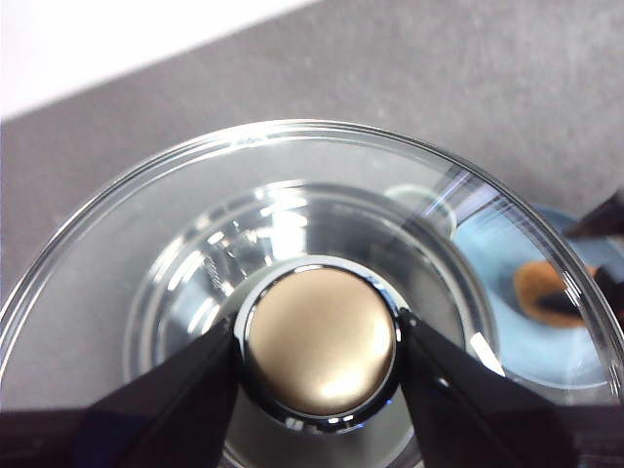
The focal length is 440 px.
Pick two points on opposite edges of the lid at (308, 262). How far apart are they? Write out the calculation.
True size ≈ 21.7 cm
Opposite edges: (33, 265), (580, 261)
Apparent size = √((580 - 33)² + (265 - 261)²) = 547 px
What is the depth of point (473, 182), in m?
0.207
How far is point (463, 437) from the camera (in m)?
0.083
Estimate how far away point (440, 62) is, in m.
0.672
